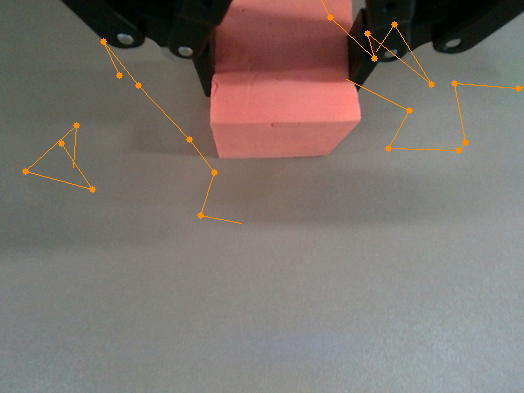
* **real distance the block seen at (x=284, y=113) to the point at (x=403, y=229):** 0.10 metres
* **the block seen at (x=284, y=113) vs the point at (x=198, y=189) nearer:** The block seen at (x=284, y=113)
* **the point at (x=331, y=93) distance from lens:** 0.13 metres
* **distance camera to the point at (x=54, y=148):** 0.17 metres
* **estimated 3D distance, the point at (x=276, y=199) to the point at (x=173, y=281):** 0.07 metres
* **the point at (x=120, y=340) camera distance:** 0.15 metres
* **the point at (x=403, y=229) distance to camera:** 0.18 metres
